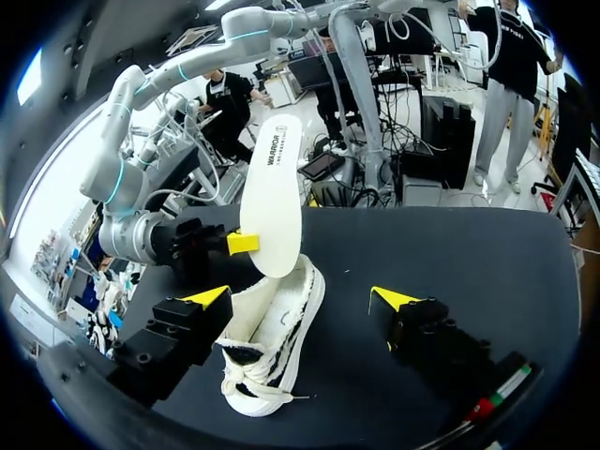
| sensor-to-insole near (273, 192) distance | 25.6 cm |
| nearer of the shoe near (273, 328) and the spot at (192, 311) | The spot at (192, 311) |
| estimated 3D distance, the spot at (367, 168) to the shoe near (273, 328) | 114.0 cm |
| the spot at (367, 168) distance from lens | 118.6 cm |
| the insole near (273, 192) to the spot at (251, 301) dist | 15.1 cm |
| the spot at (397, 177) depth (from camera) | 105.2 cm |
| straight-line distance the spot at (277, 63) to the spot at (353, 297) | 621.5 cm |
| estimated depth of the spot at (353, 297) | 26.9 cm |
